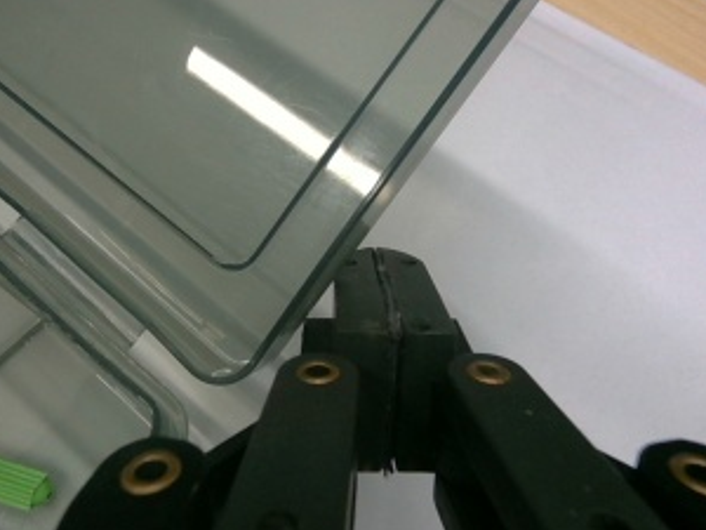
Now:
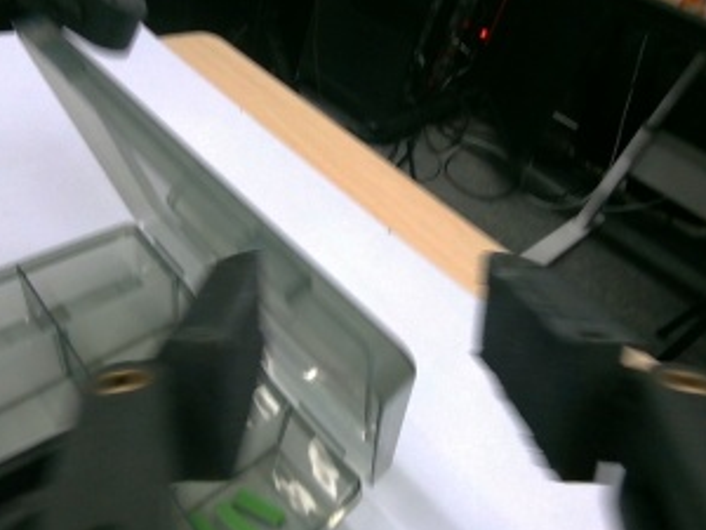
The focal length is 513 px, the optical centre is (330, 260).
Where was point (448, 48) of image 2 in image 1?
out of view
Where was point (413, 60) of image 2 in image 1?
out of view
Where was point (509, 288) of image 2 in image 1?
on the gripper
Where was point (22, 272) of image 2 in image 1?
out of view
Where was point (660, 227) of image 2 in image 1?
out of view
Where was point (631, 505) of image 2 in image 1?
on the gripper
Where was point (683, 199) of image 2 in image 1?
out of view
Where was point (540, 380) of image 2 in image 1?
on the gripper
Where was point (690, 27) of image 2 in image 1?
out of view
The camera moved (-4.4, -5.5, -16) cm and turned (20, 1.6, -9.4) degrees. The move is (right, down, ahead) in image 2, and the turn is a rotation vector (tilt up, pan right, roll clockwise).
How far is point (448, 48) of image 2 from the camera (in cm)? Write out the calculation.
Match in image 1: out of view, so can't triangulate
Depth by eye ≈ 174.5 cm
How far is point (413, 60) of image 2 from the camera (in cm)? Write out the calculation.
Match in image 1: out of view, so can't triangulate
Depth by eye ≈ 157.9 cm
